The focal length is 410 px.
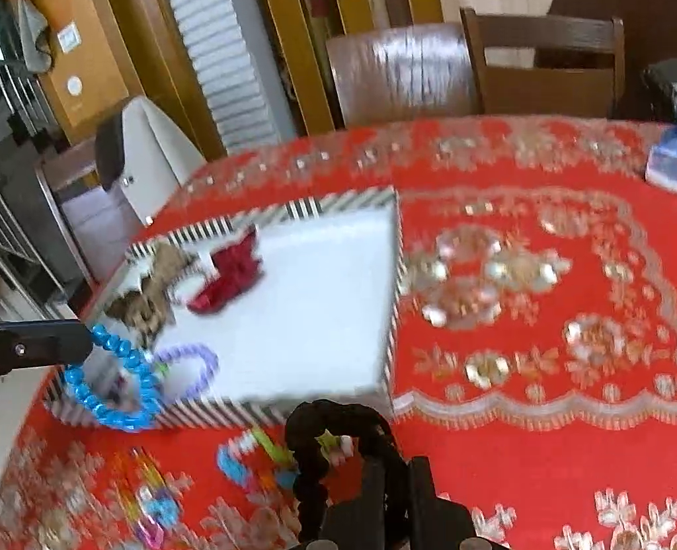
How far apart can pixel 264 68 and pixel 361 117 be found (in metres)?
0.357

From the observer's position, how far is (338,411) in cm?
13.9

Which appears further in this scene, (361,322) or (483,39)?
(483,39)

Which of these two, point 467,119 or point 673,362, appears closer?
point 673,362

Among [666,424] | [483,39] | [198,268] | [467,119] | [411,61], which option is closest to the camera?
[666,424]

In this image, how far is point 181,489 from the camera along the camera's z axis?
237 millimetres

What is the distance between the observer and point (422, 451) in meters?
0.217

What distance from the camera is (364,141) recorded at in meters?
0.606

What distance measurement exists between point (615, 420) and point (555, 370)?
0.176 ft

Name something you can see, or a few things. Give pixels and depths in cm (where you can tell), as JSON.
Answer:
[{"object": "blue bead bracelet", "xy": [115, 379]}, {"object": "little coloured clips", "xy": [151, 492], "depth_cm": 24.0}, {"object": "big red embroidered tablecloth", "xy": [581, 426], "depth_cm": 19.8}]

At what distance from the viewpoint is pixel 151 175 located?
3.025 feet

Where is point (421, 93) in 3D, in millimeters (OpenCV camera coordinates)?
(194, -475, 963)

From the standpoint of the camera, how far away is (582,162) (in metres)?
0.435

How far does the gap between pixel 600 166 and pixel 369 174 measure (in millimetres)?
292

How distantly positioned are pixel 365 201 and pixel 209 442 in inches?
10.14

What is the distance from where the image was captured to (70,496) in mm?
253

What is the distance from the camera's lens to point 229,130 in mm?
1198

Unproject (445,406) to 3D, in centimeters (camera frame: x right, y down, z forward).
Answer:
(6.6, 8.0, 23.6)
